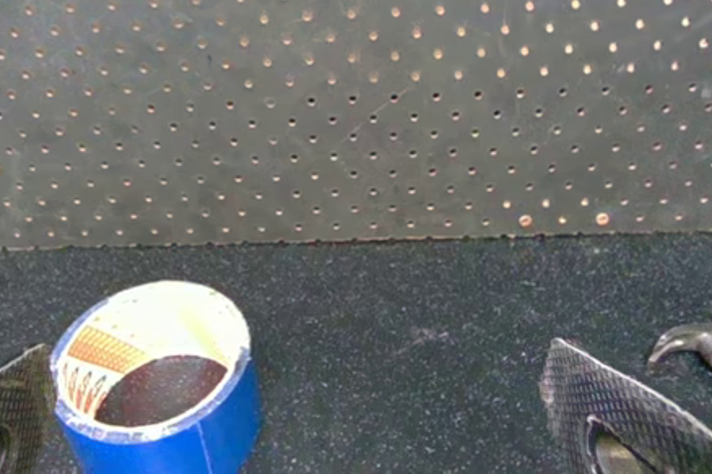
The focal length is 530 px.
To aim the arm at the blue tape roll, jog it four centimetres to the left and twelve centimetres down.
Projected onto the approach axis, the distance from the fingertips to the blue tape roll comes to seven centimetres.
